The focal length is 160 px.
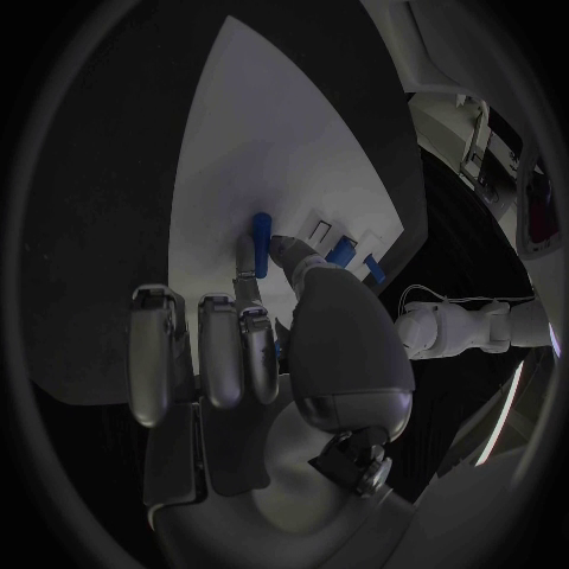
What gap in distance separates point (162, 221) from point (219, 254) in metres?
0.05

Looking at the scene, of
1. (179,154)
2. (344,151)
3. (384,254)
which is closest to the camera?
(179,154)

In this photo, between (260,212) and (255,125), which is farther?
(260,212)

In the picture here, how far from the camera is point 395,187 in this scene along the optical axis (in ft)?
0.56

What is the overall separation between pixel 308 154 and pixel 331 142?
0.071 ft

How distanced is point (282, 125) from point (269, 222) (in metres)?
0.06

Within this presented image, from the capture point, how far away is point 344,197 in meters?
0.14

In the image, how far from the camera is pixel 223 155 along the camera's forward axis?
0.08m

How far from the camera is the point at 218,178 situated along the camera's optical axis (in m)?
0.09

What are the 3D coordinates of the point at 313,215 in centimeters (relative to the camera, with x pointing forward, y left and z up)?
(14.1, -3.2, 5.1)

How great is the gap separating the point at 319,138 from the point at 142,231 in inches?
5.30

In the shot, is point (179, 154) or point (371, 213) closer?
point (179, 154)

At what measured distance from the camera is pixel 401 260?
430mm

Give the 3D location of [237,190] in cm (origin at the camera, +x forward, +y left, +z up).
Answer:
(9.7, 2.7, 4.9)

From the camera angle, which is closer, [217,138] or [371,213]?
[217,138]

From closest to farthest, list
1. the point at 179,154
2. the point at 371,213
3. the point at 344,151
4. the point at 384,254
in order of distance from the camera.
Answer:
the point at 179,154, the point at 344,151, the point at 371,213, the point at 384,254

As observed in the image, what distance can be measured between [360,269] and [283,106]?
0.26 meters

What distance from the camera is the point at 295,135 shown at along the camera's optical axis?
8.8 centimetres

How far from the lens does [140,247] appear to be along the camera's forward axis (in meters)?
0.09

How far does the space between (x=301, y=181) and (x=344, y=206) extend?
63 mm

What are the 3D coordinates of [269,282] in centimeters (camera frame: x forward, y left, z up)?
(17.9, 1.1, 0.1)

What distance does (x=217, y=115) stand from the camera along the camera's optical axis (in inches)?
2.44

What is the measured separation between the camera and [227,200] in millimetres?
98
